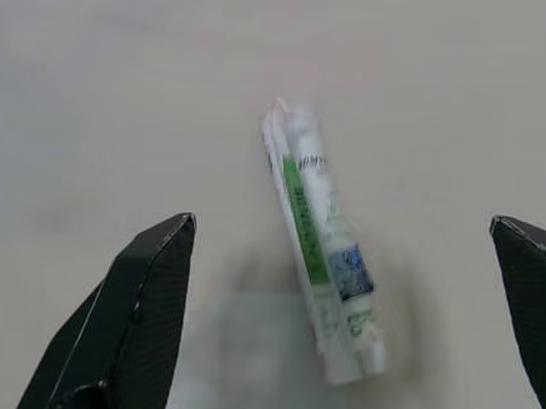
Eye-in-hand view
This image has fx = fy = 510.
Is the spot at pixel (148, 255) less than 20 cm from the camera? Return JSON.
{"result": true}
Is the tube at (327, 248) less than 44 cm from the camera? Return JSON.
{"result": true}
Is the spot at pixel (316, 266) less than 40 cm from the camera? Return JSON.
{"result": true}
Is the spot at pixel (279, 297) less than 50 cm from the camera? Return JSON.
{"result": true}
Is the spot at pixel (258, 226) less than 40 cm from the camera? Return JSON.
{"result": true}
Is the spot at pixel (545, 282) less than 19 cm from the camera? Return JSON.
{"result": true}
